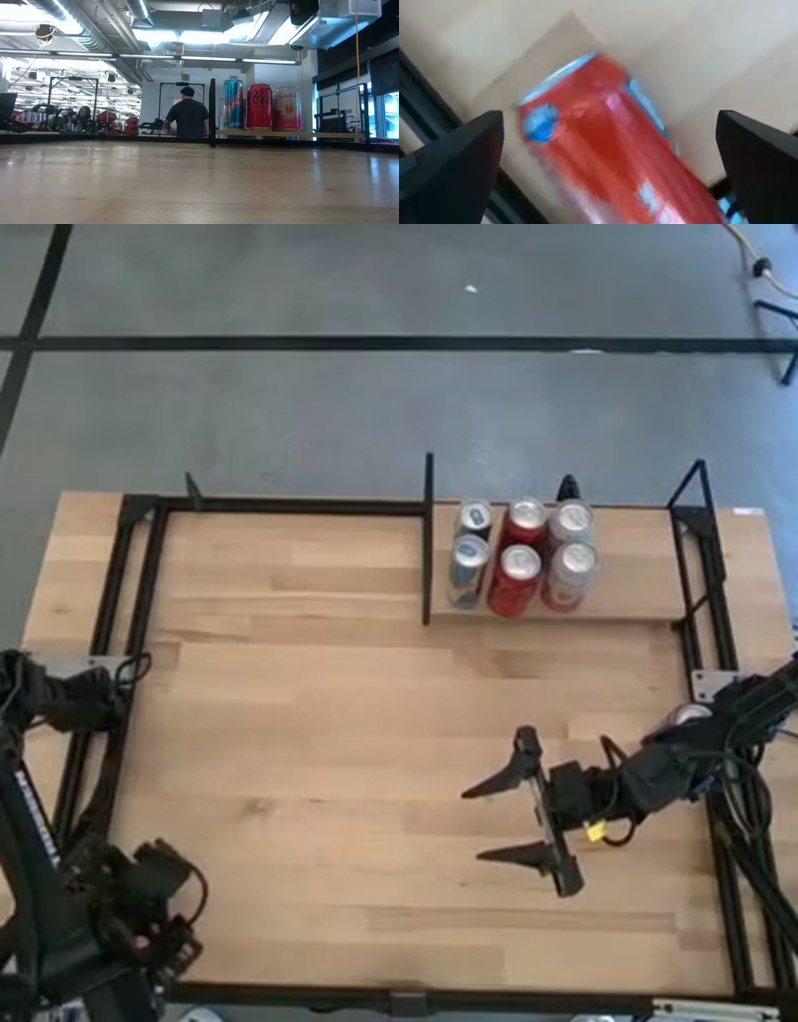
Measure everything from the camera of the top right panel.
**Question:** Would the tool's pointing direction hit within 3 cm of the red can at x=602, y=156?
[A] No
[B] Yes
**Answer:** [A] No

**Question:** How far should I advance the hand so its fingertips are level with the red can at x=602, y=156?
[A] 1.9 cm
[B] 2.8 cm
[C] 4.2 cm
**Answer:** [C] 4.2 cm

